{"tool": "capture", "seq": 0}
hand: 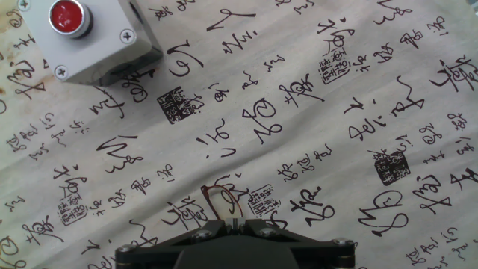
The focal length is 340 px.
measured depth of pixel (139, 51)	288 mm
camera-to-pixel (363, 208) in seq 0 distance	353 mm
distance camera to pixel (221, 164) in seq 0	350 mm
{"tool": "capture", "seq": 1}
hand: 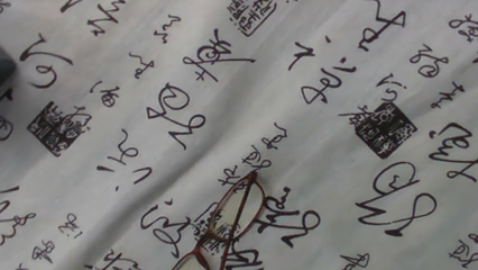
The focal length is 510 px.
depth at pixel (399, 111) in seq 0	345 mm
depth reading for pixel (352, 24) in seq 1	334 mm
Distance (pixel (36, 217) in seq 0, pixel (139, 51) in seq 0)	218 mm
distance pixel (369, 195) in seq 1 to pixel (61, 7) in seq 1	248 mm
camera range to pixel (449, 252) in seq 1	341 mm
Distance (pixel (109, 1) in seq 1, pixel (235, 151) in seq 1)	134 mm
